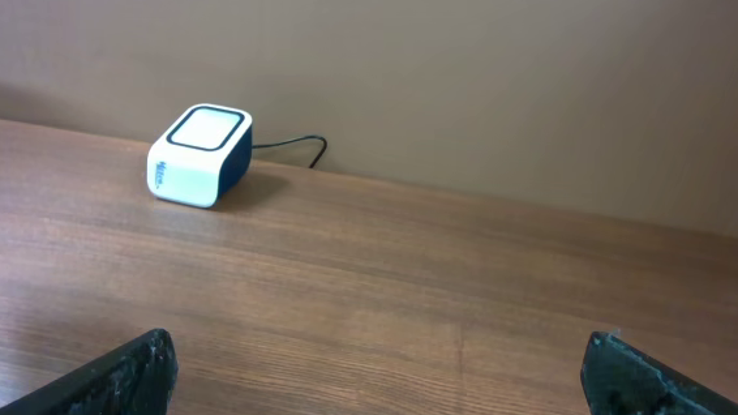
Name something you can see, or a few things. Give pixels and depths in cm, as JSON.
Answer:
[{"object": "scanner", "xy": [202, 157], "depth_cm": 47.9}]

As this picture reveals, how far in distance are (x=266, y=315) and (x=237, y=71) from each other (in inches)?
15.04

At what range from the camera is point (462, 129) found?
0.60 m

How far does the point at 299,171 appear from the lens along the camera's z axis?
0.62 m

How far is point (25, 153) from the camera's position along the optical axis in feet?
1.84

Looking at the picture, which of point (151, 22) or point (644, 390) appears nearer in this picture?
point (644, 390)

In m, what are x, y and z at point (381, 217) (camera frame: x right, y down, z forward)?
(0.016, 0.012, 0.535)

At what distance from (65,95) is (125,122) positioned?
9.3 centimetres

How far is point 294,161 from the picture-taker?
0.65m

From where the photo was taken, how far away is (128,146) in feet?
2.04

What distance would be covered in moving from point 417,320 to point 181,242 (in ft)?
0.81

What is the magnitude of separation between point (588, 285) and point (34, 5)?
0.80 metres

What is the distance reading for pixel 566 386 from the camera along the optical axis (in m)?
0.33

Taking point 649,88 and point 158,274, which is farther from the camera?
point 649,88

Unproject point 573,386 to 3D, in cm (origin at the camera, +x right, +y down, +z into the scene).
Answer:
(16.1, 14.1, 33.1)

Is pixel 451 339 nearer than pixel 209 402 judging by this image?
No

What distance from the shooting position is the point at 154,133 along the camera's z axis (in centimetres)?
65.2

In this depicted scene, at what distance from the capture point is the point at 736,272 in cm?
53.3
